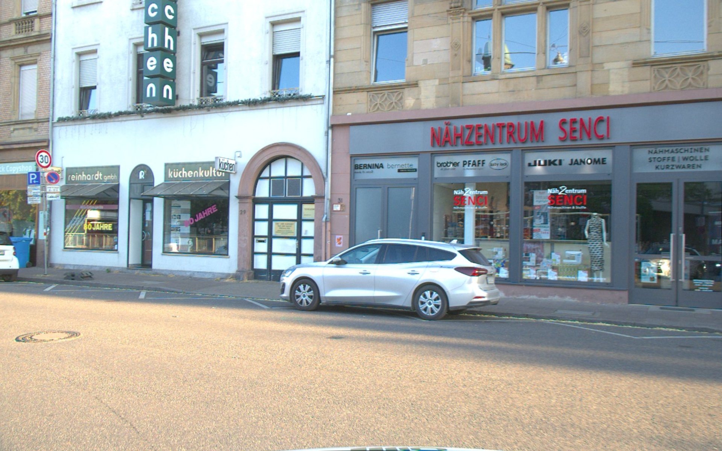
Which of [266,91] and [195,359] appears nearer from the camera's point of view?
[195,359]

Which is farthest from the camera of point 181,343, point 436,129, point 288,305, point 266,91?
point 266,91

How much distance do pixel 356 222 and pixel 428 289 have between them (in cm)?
601

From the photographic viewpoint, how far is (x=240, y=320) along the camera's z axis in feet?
35.0

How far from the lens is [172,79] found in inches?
763

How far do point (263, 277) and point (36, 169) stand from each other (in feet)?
27.2

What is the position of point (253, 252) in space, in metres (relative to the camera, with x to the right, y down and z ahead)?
(-3.51, 0.90, 18.80)

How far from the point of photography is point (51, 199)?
1979 cm

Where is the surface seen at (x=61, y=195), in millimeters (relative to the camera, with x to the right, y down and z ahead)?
(-9977, -815, 19860)

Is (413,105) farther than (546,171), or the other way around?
(413,105)

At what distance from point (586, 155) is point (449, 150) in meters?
3.39

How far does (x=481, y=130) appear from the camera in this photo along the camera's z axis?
15.5 metres

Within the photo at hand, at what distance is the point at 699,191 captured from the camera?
21.6 m

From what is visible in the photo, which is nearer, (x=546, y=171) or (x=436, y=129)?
(x=546, y=171)

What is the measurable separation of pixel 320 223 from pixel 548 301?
265 inches

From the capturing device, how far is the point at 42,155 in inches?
777

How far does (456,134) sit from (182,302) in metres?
7.81

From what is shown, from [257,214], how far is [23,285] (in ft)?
23.7

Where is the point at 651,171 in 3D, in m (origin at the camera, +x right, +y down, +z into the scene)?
(6.52, -1.10, 13.90)

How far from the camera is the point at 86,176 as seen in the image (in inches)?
858

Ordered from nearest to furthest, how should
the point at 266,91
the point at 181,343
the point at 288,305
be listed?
the point at 181,343 < the point at 288,305 < the point at 266,91

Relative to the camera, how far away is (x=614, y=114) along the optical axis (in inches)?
557

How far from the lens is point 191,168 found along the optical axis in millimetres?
19611
